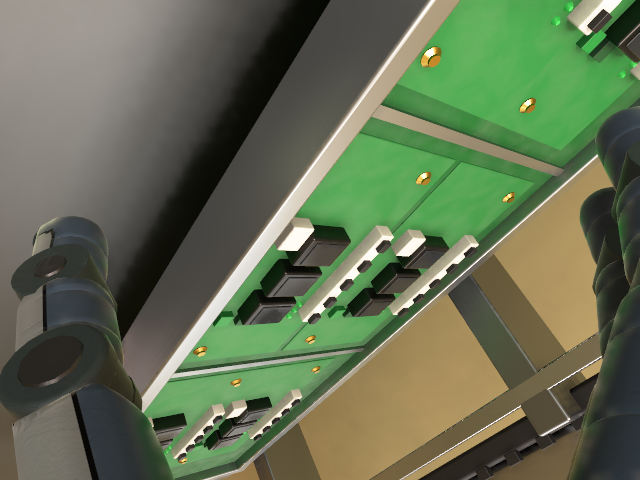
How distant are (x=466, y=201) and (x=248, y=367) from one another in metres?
0.387

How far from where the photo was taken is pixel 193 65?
48.3cm

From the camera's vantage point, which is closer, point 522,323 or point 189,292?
point 189,292

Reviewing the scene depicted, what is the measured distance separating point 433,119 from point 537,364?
0.498 metres

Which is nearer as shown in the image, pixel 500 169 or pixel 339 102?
pixel 339 102

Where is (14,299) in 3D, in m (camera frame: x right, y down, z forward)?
(-0.387, 0.075, 0.640)

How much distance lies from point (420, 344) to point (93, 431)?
206.1cm

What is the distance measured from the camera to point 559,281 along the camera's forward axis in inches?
64.99

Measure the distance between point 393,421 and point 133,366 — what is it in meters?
1.699

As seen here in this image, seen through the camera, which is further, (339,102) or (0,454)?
(0,454)

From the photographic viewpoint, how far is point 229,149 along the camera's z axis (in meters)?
0.589

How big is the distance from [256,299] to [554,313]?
1.399 meters

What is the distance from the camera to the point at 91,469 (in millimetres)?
63

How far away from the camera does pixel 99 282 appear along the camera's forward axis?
105 mm

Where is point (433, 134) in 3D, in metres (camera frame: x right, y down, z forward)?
(0.104, -0.097, 0.463)

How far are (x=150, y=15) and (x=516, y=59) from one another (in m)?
0.315

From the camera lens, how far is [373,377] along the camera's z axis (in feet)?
7.276

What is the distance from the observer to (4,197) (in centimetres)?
51.2

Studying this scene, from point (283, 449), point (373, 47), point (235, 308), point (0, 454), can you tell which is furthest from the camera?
point (283, 449)

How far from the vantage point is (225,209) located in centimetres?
49.1

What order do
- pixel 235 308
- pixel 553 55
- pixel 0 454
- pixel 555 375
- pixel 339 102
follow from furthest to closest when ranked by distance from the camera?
pixel 0 454
pixel 555 375
pixel 235 308
pixel 553 55
pixel 339 102

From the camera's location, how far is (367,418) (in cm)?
223.1

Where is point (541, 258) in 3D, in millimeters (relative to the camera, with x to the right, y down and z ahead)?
(746, 62, 1698)
